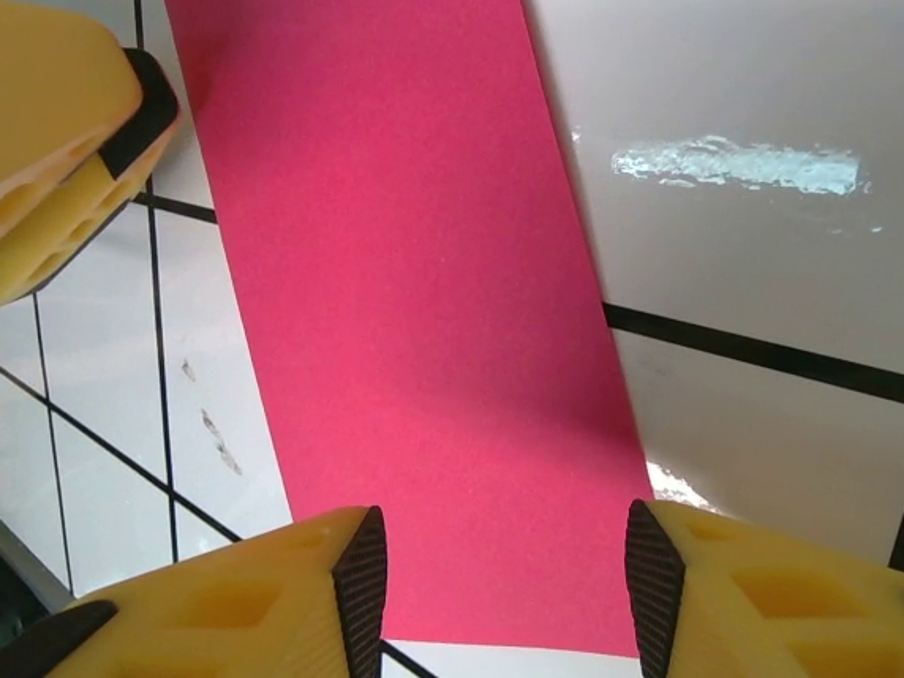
the pink paper at x=438, y=369 target offset from the jaw tips ... 0.5 in left, then 0.1 in up, then 1.6 in forward
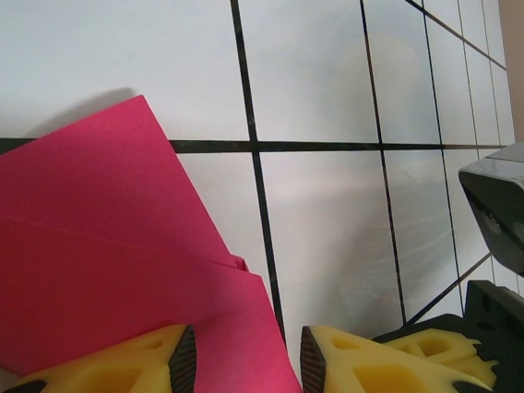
the red paper at x=106, y=176 target offset from the jaw tips ... 1.4 in left, then 1.6 in up, then 0.6 in forward
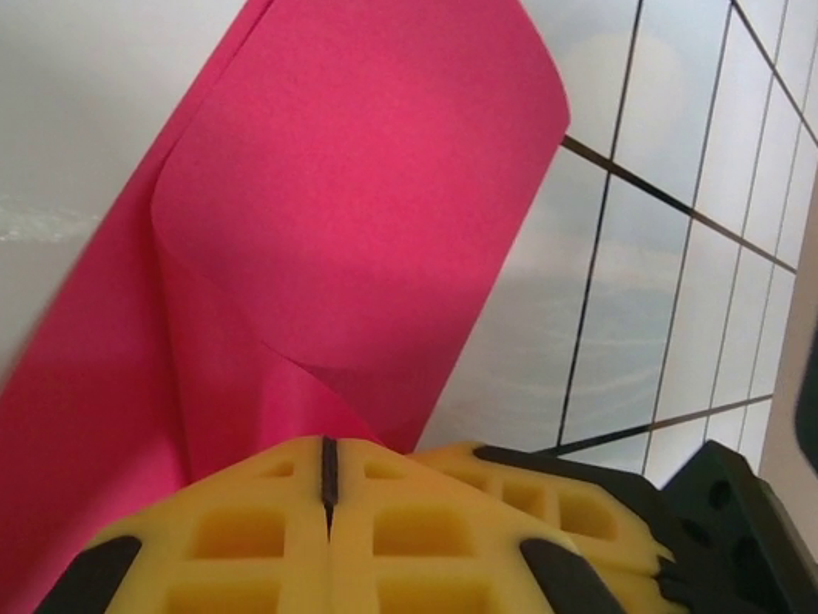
the red paper at x=284, y=278 target offset from the jaw tips ... 0.3 in left, then 0.7 in up, then 1.2 in forward
